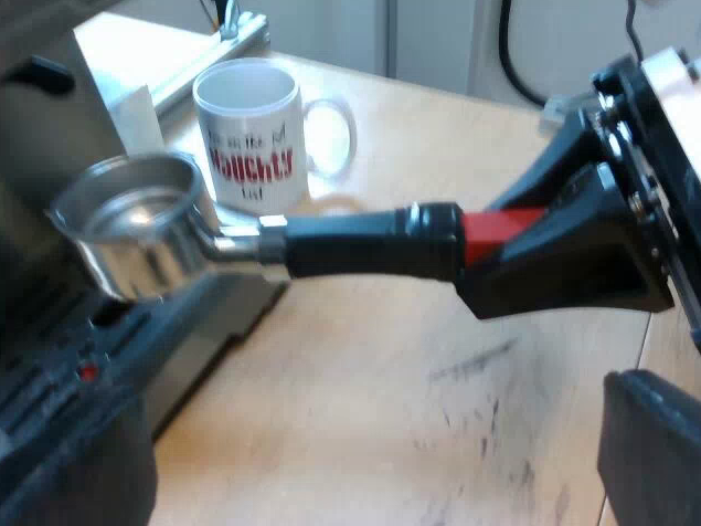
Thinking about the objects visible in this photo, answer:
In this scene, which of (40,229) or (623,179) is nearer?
(623,179)

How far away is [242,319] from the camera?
1.441ft

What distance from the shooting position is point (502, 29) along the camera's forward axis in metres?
1.396

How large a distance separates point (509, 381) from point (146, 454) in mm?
344

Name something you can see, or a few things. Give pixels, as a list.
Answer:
- shiny holder [136, 230]

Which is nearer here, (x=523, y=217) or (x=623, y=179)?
(x=623, y=179)

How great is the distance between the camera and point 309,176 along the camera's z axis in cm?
59.6

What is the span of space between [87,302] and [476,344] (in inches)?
9.87

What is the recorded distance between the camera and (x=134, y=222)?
1.010 ft

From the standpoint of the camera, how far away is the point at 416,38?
4.765ft

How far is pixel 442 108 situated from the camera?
2.201 ft

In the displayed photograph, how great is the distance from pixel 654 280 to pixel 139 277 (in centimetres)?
19.2

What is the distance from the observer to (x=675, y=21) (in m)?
1.237

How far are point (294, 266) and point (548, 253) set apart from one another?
0.325 feet

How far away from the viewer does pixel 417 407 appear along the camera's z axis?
41.7 centimetres

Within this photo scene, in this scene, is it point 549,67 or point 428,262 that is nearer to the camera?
point 428,262

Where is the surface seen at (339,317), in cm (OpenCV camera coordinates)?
(-0.8, 3.9, 47.3)

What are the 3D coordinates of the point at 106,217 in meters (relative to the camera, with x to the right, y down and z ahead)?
(-0.111, -0.021, 0.308)
